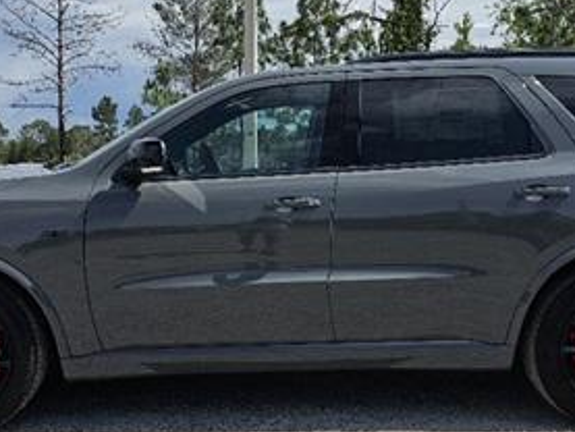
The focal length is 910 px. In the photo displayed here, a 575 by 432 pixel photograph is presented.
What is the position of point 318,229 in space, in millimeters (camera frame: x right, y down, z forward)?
(148, 65, 4331)

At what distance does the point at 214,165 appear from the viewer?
176 inches

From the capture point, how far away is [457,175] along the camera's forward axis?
14.4 ft

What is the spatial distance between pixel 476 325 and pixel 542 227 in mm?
560

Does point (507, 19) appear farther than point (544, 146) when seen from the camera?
Yes

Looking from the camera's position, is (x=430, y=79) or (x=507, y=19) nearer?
(x=430, y=79)

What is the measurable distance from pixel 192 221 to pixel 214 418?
3.26ft

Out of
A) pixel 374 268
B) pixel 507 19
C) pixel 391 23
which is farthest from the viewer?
pixel 507 19

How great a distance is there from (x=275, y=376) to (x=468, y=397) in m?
1.12

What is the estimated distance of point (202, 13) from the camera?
3348 cm

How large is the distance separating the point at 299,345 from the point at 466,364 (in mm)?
806

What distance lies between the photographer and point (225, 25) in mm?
33869

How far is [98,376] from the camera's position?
4.39 metres

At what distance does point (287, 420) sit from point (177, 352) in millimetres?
639

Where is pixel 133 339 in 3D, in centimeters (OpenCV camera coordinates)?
(-73, 59, 436)

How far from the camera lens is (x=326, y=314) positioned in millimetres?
4328

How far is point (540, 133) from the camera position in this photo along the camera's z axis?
14.7 feet

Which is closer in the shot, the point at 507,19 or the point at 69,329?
the point at 69,329

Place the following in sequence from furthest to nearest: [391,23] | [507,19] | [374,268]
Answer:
[507,19] > [391,23] > [374,268]

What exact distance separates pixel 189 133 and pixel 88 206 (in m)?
0.61

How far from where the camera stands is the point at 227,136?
14.9 feet

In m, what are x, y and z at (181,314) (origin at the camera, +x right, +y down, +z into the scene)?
(-0.50, 0.47, 4.32)

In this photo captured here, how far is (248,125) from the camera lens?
4550 millimetres
